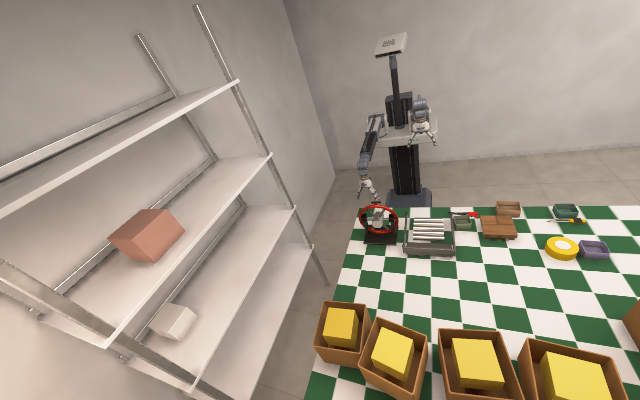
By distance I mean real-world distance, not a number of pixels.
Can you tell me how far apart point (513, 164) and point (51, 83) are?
13.007ft

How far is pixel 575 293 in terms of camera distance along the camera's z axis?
111.9cm

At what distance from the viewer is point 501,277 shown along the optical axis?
126.7cm

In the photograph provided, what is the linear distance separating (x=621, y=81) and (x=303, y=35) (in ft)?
10.689

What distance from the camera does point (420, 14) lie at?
2.487m

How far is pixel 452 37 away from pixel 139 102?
9.426 ft

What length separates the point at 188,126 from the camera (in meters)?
1.558

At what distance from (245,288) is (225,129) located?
1167mm

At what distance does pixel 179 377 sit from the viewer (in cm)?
97.7

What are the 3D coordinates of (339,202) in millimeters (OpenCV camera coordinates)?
(269, 34, 3376)

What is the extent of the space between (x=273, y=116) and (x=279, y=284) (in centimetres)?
156.6

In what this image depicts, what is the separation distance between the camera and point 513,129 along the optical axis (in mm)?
2898

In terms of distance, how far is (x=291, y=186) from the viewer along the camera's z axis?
2.683 metres

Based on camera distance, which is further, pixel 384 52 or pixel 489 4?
pixel 489 4

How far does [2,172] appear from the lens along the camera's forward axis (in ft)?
2.843

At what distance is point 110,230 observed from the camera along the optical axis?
116.9 cm

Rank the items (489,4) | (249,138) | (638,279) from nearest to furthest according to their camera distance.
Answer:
1. (638,279)
2. (249,138)
3. (489,4)

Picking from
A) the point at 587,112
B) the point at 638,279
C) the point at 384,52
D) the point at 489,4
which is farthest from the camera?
the point at 587,112

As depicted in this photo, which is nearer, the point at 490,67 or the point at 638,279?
the point at 638,279

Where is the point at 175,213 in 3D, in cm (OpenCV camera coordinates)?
(-76.4, 7.1, 129.4)

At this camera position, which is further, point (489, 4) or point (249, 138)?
point (489, 4)

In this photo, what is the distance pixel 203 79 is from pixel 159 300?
1419mm

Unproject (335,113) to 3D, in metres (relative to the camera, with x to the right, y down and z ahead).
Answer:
(0.218, -1.218, 3.450)
